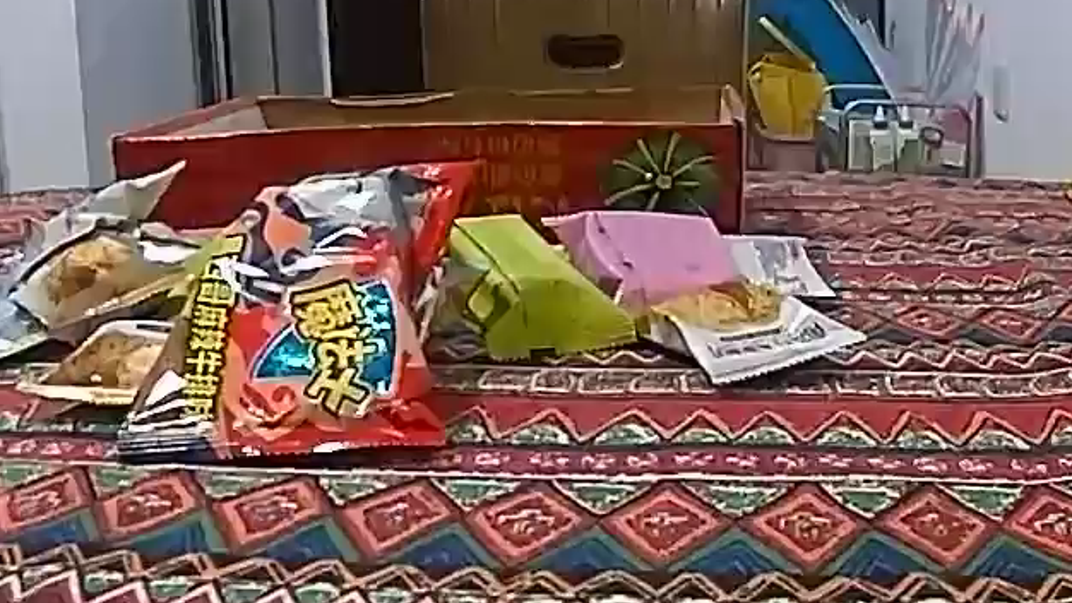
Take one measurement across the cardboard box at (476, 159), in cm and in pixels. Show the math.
Physical size ~ 32.6 cm
Opposite edges: (113, 158), (742, 160)
Size in pixels = sqrt((742 - 113)**2 + (160 - 158)**2) = 629 px
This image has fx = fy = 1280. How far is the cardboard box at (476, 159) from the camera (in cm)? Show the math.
Depth = focal length * physical size / size in pixels = 1280 * 32.6 / 629 = 66.3 cm
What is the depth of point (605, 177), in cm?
61.2
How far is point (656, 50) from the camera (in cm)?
144.3
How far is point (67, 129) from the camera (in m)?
3.026
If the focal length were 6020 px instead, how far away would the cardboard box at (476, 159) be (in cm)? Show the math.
Depth = focal length * physical size / size in pixels = 6020 * 32.6 / 629 = 312.0 cm
